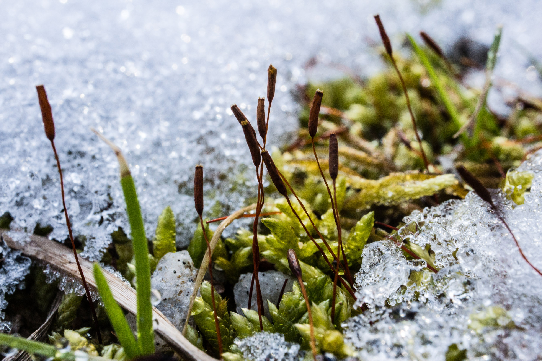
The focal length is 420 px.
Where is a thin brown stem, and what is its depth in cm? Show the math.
Location: (74, 245)
Edges: (51, 142), (100, 343)
Size in pixels = √((100 − 51)² + (343 − 142)²) = 207 px
True size ≈ 1.5 cm
Distance from the camera = focal length × true size / size in pixels = 420 × 1.5 / 207 = 3.0 cm
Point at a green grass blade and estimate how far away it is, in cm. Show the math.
Location: (140, 266)
Edges: (128, 173), (149, 353)
Size in pixels = √((149 − 128)² + (353 − 173)²) = 181 px
True size ≈ 1.0 cm
Distance from the camera = focal length × true size / size in pixels = 420 × 1.0 / 181 = 2.3 cm
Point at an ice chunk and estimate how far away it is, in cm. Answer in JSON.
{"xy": [174, 285], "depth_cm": 3.2}
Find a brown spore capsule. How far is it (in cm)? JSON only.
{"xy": [248, 135], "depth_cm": 2.7}
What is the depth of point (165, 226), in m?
0.035
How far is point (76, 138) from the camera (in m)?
0.039
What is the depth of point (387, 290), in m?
0.028
